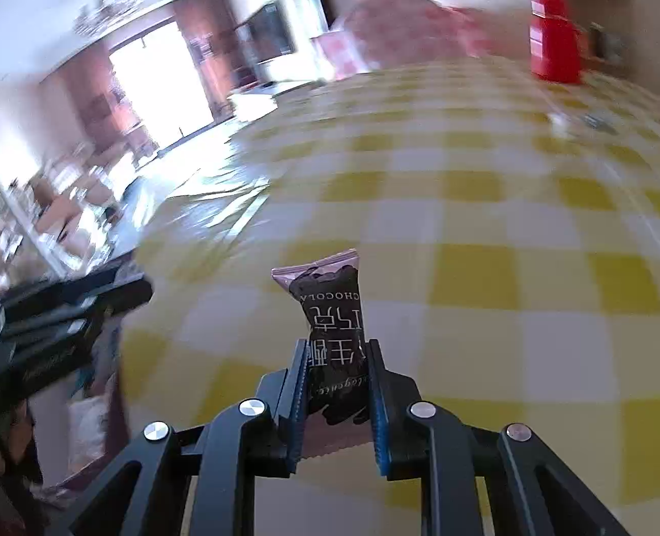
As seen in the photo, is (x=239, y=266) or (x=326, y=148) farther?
(x=326, y=148)

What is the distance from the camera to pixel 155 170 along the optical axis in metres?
3.710

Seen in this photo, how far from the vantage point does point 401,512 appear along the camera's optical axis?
3.84 inches

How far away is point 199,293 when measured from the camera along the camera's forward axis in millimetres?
235

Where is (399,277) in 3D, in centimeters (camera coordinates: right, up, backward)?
(4.4, -0.6, -19.5)

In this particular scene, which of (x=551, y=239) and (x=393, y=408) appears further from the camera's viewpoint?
(x=551, y=239)

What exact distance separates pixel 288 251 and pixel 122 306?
0.132 metres

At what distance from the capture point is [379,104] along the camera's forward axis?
0.501 metres

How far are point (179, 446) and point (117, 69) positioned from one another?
5.273 meters

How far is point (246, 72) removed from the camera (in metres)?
4.094

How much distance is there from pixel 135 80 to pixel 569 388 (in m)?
5.267

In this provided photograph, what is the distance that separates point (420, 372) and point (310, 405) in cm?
7.0

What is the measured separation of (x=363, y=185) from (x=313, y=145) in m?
0.158

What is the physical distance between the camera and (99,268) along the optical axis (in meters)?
0.180

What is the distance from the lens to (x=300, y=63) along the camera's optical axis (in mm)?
2798

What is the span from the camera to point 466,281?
178mm

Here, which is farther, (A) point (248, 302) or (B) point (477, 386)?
(A) point (248, 302)

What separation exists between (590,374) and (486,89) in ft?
1.876

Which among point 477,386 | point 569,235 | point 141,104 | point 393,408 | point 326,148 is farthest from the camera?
point 141,104

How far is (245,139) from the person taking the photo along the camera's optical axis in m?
0.537

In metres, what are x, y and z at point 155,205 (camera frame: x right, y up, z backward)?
(-1.737, 0.622, -2.726)

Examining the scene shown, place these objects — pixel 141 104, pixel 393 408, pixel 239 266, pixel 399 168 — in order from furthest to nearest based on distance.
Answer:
1. pixel 141 104
2. pixel 399 168
3. pixel 239 266
4. pixel 393 408

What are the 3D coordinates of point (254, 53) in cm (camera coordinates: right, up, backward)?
(-107.9, 301.2, -354.3)
